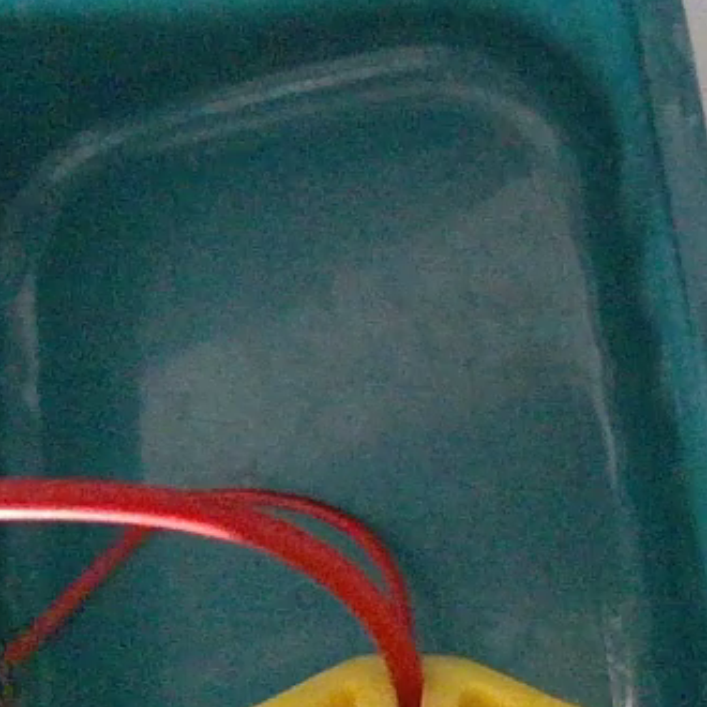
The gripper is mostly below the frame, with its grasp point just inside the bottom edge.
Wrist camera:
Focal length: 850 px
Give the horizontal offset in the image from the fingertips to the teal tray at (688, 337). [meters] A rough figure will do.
0.03 m right.
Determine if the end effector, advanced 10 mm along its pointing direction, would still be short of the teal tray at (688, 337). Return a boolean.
True
